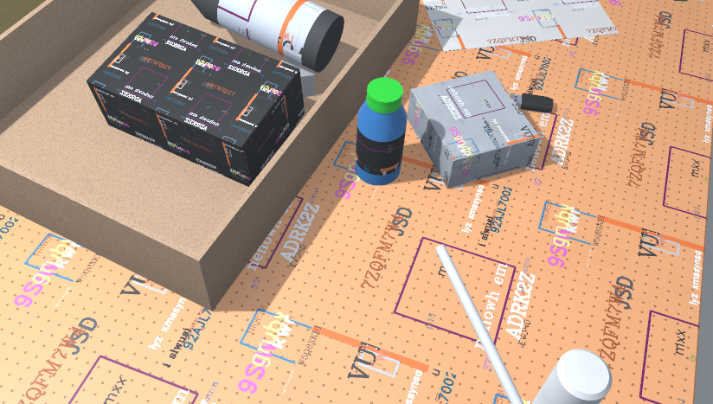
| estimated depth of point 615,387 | 52.8 centimeters |
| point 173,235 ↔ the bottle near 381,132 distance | 19.9 centimeters |
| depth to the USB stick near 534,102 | 70.2 centimeters |
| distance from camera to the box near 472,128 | 63.3 centimeters |
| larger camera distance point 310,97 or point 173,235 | point 310,97 |
